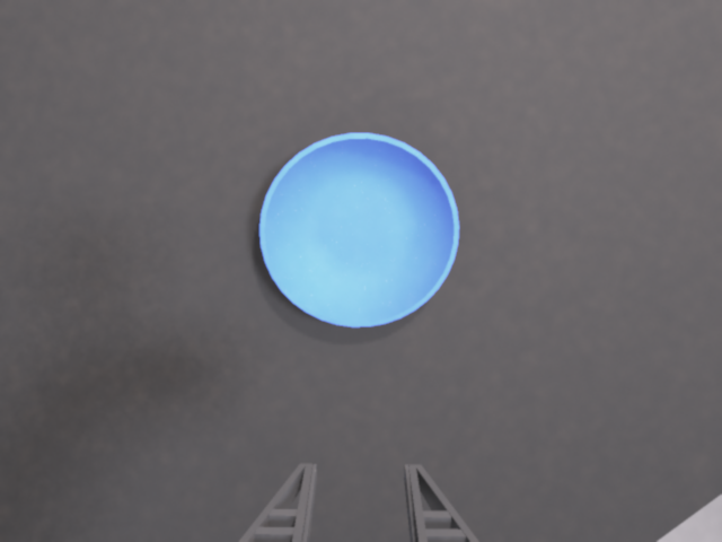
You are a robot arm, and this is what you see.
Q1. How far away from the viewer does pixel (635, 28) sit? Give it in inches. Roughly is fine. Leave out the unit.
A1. 12

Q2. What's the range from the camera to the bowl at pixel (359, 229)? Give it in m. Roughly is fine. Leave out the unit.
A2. 0.33

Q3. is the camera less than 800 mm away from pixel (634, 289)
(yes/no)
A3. Yes.

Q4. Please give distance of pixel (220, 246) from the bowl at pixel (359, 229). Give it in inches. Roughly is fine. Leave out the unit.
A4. 4

